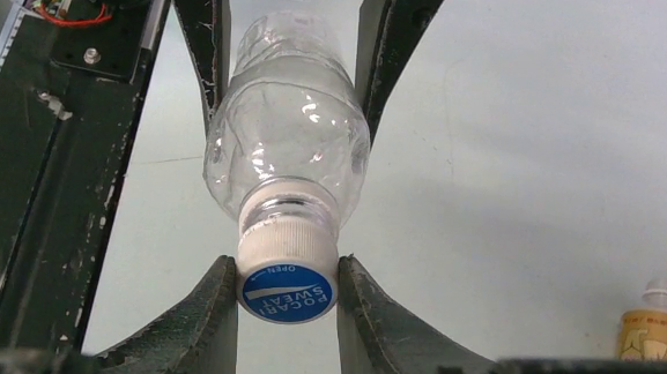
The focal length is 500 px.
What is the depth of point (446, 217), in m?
0.488
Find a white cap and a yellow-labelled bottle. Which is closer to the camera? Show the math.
White cap: at (288, 246), depth ≈ 13.1 cm
Yellow-labelled bottle: at (662, 336), depth ≈ 43.3 cm
Depths: 13.1 < 43.3
Closer to the camera: white cap
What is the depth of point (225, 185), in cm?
17.5
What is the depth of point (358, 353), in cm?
9.9
